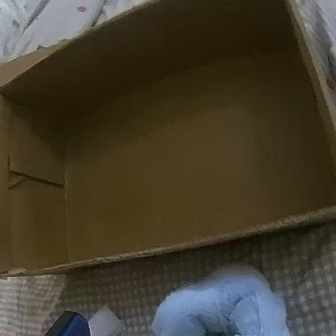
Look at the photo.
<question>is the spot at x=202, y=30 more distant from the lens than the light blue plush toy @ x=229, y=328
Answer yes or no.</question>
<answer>yes</answer>
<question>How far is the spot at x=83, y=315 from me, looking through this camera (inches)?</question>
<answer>11.2 inches</answer>
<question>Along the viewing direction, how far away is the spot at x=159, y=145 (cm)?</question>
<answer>33.3 centimetres</answer>
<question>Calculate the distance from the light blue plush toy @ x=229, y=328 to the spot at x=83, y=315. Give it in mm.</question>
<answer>158 millimetres</answer>
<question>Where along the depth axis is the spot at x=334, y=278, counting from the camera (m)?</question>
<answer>0.192 metres</answer>
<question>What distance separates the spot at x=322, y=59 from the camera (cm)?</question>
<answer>32.8 centimetres</answer>
